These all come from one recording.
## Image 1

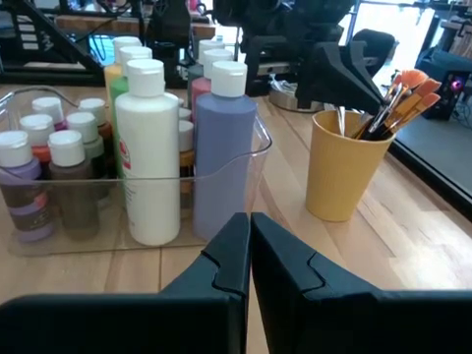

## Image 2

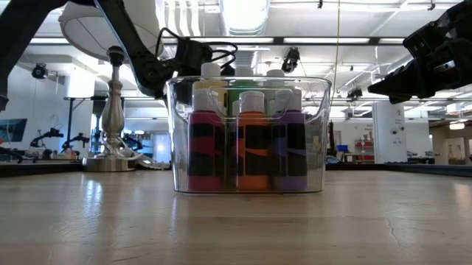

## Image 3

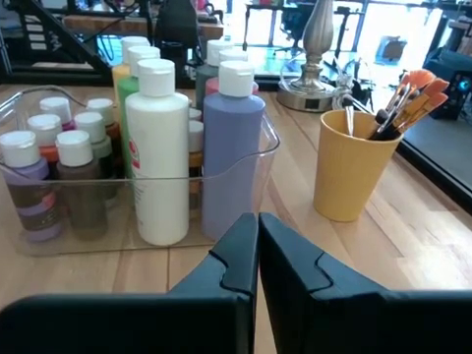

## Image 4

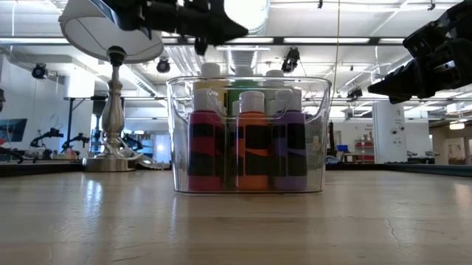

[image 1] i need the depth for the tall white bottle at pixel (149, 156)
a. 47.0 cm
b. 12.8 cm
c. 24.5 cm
c
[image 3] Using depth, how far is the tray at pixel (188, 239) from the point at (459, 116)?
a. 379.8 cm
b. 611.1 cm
a
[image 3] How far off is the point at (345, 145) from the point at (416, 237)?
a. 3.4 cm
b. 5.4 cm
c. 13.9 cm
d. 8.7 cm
c
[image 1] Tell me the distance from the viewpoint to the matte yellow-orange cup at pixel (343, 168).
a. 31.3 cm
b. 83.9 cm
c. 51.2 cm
a
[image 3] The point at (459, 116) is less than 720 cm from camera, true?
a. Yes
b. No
a
